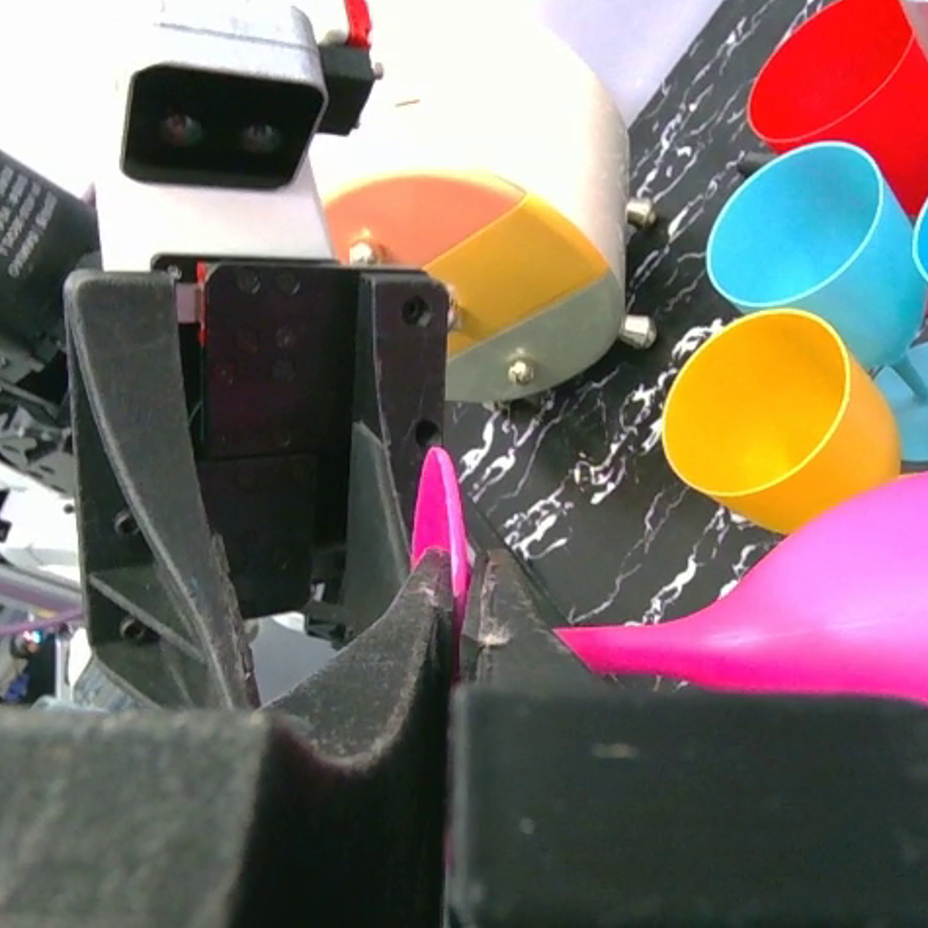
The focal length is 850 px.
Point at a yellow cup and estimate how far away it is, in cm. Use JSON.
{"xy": [782, 438], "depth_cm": 40.1}
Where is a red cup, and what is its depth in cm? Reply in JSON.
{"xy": [805, 98], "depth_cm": 43.1}
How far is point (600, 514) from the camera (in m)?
0.607
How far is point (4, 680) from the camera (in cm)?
125.3
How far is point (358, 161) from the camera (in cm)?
52.2
